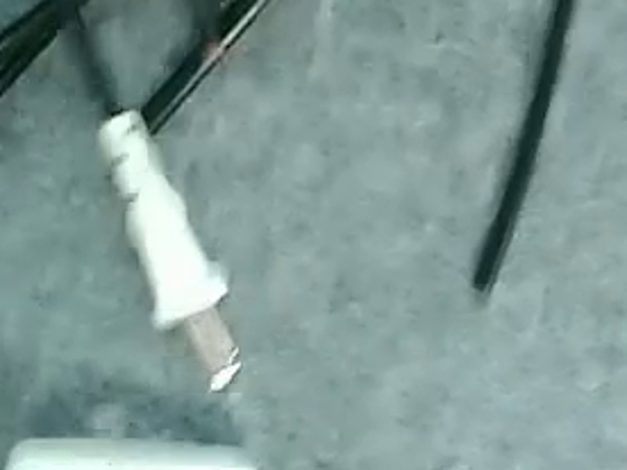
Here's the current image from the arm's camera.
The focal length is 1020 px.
Please tell me the depth of the plug located at [169, 262] as seen from the camera. Use inches.
Answer:
8.2 inches
The spot at pixel [507, 5] is how far from the camera (inches)?
Answer:
8.2 inches
How far is the spot at pixel [410, 21] to the plug located at [169, 262] (inches)?
Answer:
2.7 inches
I'd like the distance from the camera to the spot at pixel [419, 269]. Use inches.
Answer:
8.3 inches
Measure how far the spot at pixel [257, 414] and the spot at pixel [419, 269] are from each other. Use inches.
Answer:
1.8 inches
